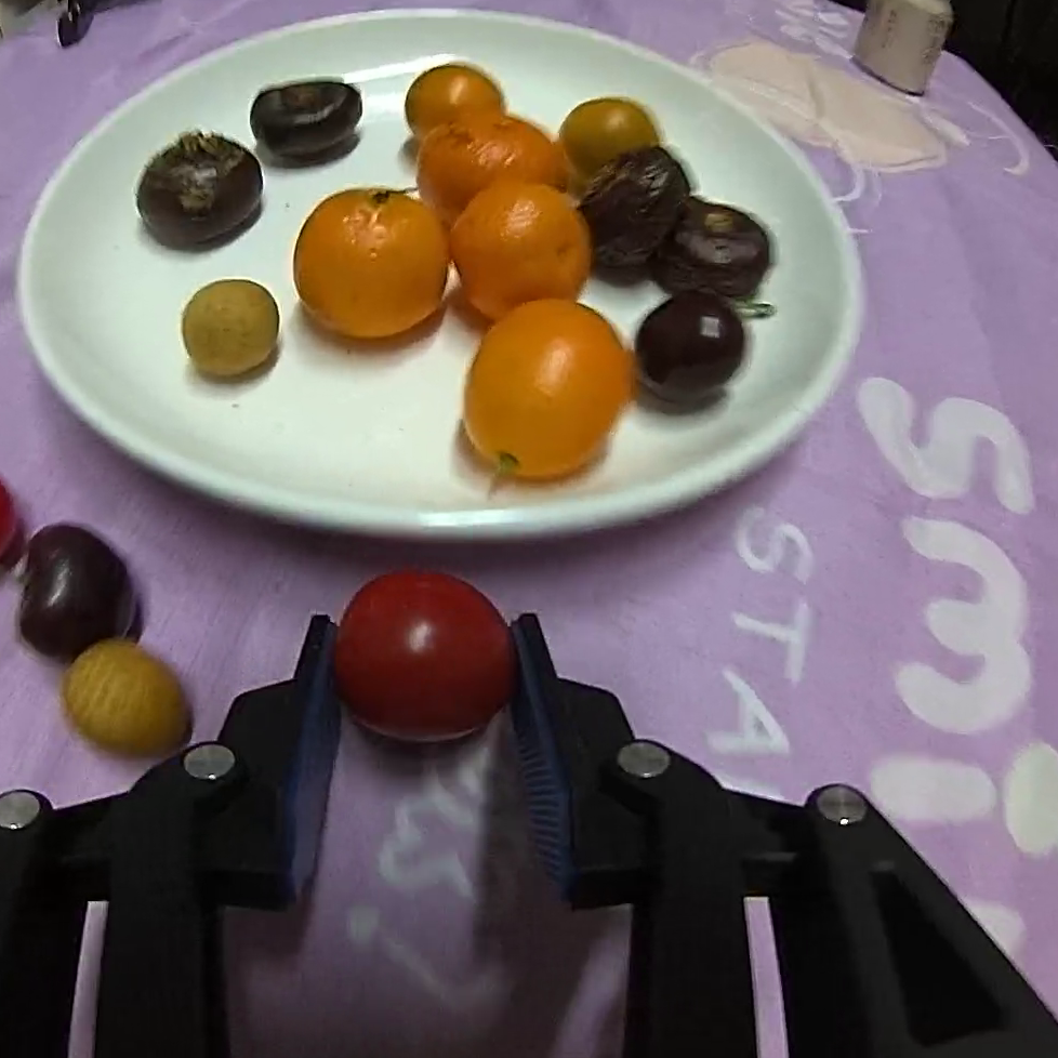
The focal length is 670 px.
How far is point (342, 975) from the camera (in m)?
0.098
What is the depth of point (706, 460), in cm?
12.2
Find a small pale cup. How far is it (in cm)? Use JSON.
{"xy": [901, 29], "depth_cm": 30.1}
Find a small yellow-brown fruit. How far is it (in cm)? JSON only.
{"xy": [126, 698], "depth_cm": 10.9}
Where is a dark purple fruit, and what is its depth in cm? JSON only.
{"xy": [77, 590], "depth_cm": 11.9}
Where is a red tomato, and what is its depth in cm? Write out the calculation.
Location: (425, 655)
Edge pixels: (334, 657), (512, 657)
Size in pixels = 512 − 334 = 178 px
Actual size ≈ 2.9 cm
Depth = focal length × actual size ÷ size in pixels = 670 × 2.9 ÷ 178 = 10.9 cm
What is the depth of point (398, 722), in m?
0.105
